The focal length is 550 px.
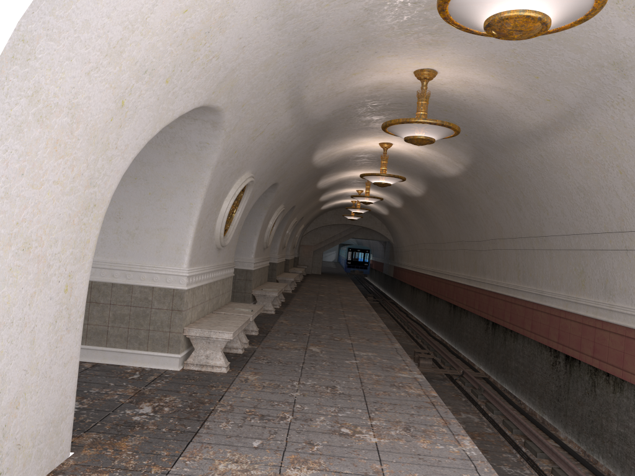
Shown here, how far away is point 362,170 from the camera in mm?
16075

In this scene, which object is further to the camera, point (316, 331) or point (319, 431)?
point (316, 331)

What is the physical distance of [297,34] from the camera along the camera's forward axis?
4.97 m

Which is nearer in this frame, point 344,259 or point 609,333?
point 609,333

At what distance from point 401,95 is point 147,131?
5008mm

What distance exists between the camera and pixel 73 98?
9.72ft

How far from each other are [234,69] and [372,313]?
34.9ft

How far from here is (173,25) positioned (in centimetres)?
342

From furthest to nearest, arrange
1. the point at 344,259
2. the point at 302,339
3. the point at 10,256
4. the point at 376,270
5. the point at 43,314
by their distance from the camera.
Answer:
the point at 344,259 > the point at 376,270 > the point at 302,339 > the point at 43,314 > the point at 10,256

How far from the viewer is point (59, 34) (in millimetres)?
2576

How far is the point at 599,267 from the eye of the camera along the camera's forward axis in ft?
25.6

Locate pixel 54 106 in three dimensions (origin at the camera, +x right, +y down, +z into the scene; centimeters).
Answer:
(-136, -68, 284)

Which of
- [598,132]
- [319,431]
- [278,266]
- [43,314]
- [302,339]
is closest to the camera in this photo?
[43,314]

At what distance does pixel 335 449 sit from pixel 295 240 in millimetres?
21356

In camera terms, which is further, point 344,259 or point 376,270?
point 344,259

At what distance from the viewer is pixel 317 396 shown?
19.7 feet

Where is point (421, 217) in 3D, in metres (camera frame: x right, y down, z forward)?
(3.72, -0.74, 19.70)

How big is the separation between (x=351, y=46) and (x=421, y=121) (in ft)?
4.33

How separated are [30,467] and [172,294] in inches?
133

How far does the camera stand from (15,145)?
8.73 feet

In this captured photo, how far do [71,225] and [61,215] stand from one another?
0.16 meters

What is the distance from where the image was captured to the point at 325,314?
1350cm

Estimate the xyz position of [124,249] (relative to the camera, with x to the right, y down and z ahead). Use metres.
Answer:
(-2.33, 0.14, 6.65)
